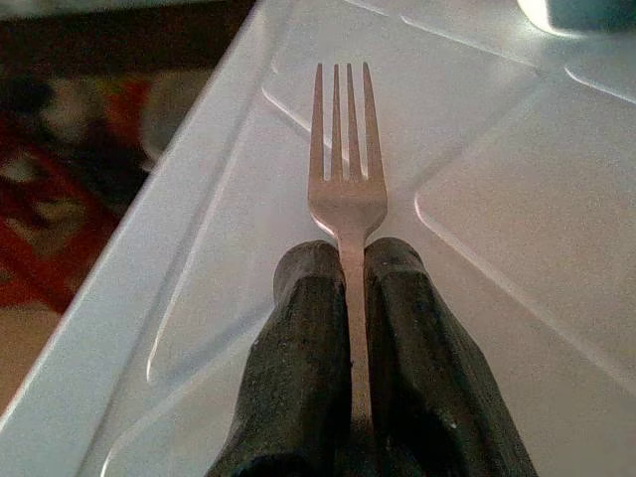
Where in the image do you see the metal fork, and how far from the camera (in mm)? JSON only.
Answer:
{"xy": [347, 200], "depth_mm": 119}

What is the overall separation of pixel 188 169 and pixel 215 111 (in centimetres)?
3.6

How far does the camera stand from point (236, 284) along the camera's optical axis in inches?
4.15

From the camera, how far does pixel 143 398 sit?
0.289 feet

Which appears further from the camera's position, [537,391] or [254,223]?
[254,223]

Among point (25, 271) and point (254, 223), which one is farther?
point (25, 271)

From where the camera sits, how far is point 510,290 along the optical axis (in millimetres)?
96

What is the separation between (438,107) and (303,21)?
4.31 inches

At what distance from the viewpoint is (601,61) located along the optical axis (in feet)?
0.50

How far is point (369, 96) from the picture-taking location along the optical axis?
153mm

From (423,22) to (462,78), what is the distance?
2.16 inches

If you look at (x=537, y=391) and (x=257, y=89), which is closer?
(x=537, y=391)

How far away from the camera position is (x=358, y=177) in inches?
4.91

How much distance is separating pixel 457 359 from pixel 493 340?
0.03 m

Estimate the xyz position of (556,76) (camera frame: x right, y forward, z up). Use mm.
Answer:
(91, 151, 58)

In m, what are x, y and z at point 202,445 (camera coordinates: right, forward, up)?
(-0.023, 0.079, -0.043)

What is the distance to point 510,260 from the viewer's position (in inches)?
3.99

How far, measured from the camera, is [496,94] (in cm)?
14.7
